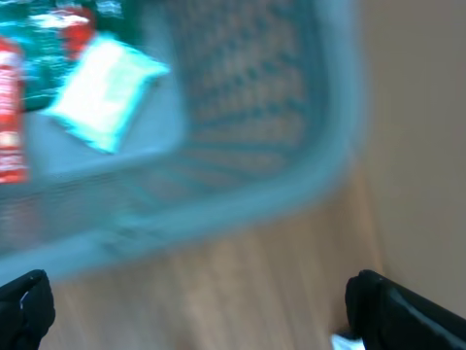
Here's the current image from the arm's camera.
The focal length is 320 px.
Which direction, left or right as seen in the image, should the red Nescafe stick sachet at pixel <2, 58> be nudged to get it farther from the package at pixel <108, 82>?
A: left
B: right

A

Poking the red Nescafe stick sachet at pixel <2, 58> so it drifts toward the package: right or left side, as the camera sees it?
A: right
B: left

B

